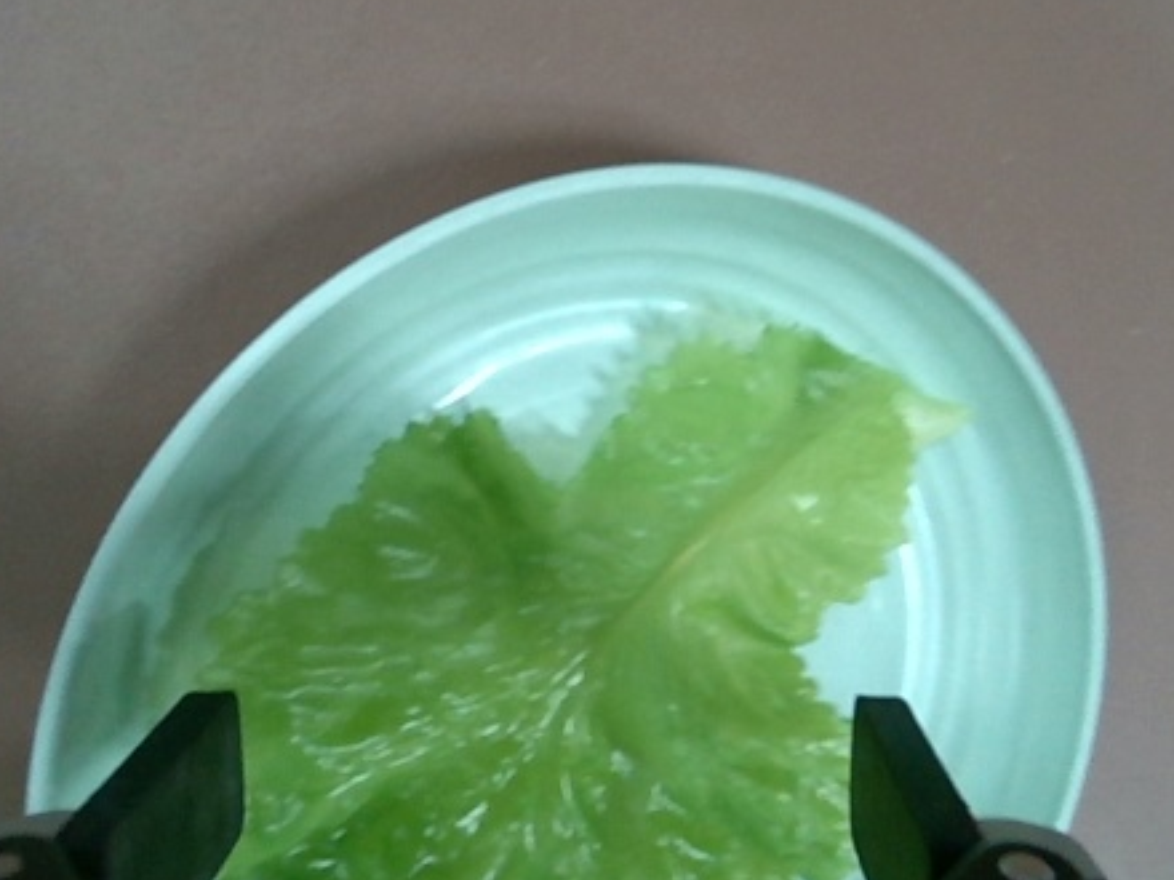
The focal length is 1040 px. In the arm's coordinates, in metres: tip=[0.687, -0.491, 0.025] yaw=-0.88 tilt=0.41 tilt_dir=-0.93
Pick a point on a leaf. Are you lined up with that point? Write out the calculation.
Leaf: pixel (580, 713)
Spot straight below the gripper: (526, 728)
Gap right in the picture ~ 0.009 m
Gap up in the picture ~ 0.000 m
Picture right, in the arm's axes = (cos(yaw), sin(yaw)) = (cos(-0.88), sin(-0.88)) = (0.637, -0.771)
Picture up, in the arm's axes = (-sin(yaw), cos(yaw)) = (0.771, 0.637)
Move = gap right * picture right + gap up * picture up = 0.009 * (0.637, -0.771) + 0.000 * (0.771, 0.637) = (0.006, -0.007) m
Target = tip + move = (0.687, -0.491) + (0.006, -0.007) = (0.693, -0.498) m
Length of the move = sqrt(0.006**2 + (-0.007)**2) = 0.009 m
Lined up (within 0.02 m)? 0.009 < 0.02, so yes
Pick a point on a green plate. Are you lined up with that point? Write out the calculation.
Green plate: pixel (1004, 566)
Spot straight below the gripper: (526, 728)
Gap right in the picture ~ 0.105 m
Gap up in the picture ~ 0.013 m
Picture right, in the arm's axes = (cos(yaw), sin(yaw)) = (cos(-0.88), sin(-0.88)) = (0.637, -0.771)
Picture up, in the arm's axes = (-sin(yaw), cos(yaw)) = (0.771, 0.637)
Move = gap right * picture right + gap up * picture up = 0.105 * (0.637, -0.771) + 0.013 * (0.771, 0.637) = (0.077, -0.073) m
Target = tip + move = (0.687, -0.491) + (0.077, -0.073) = (0.764, -0.564) m
Length of the move = sqrt(0.077**2 + (-0.073)**2) = 0.106 m
Lined up (within 0.02 m)? 0.106 >= 0.02, so no
